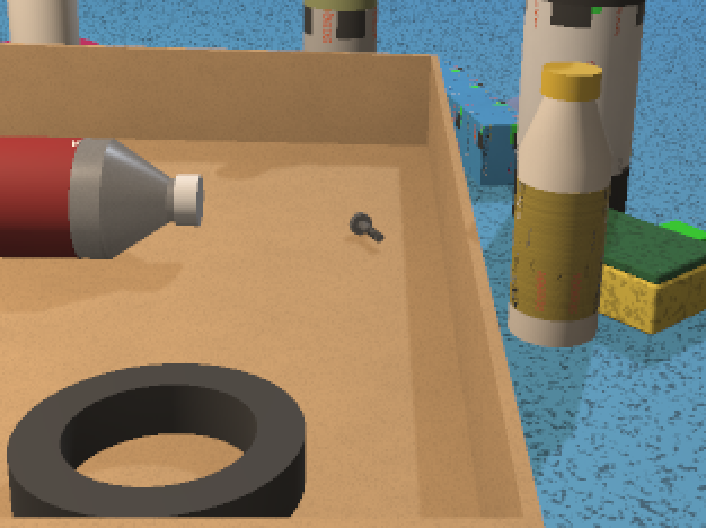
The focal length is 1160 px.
The vector from point (x=542, y=253) to the bottle at (x=30, y=197) has a length of 28.2cm.
Of the bottle at (x=30, y=197) and point (x=80, y=502), nearest the camera position is point (x=80, y=502).
The difference in camera distance, point (x=59, y=19) minus point (x=7, y=344), is 42.7cm.
The range offset of point (x=68, y=276) beyond point (x=542, y=253) is 8.8cm.
Of point (x=368, y=265) and point (x=84, y=427), the one with the larger depth is point (x=368, y=265).
